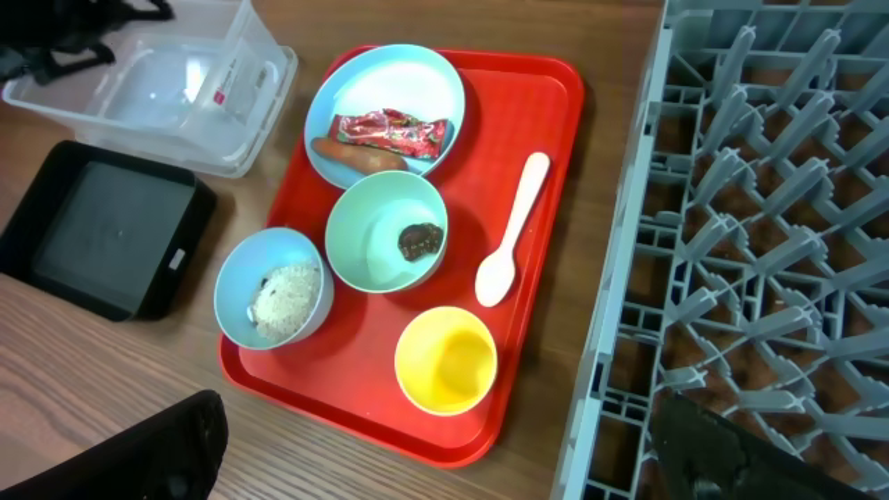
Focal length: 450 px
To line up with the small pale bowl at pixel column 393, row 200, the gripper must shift left.
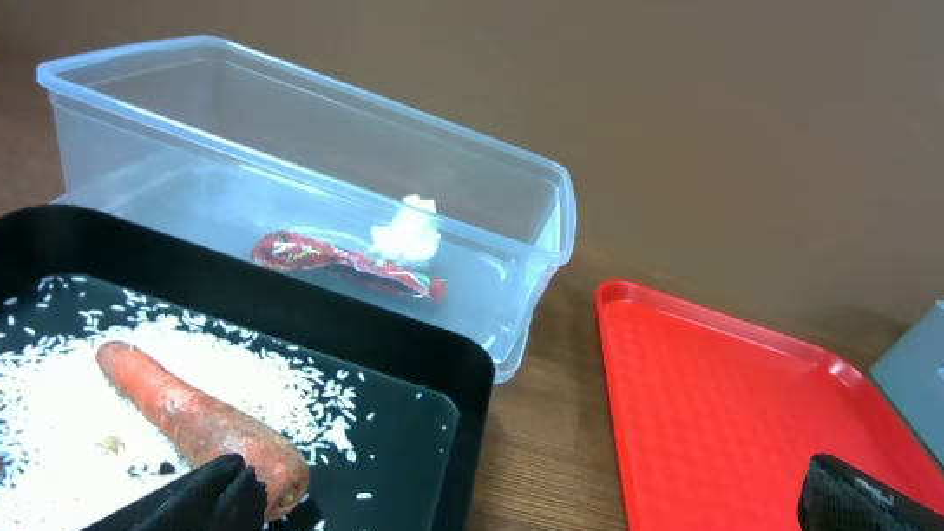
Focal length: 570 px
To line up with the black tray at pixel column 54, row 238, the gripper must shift left.
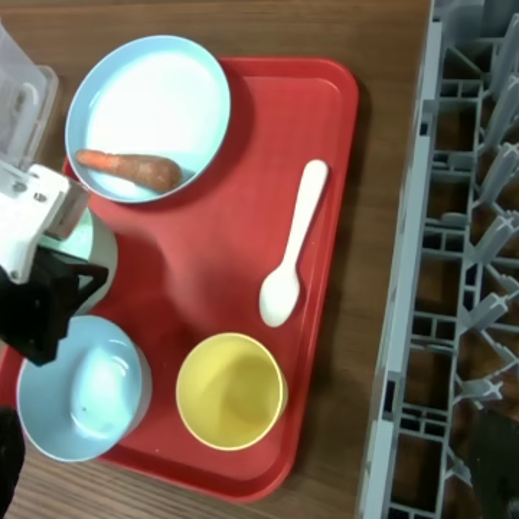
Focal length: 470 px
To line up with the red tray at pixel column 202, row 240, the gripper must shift left.
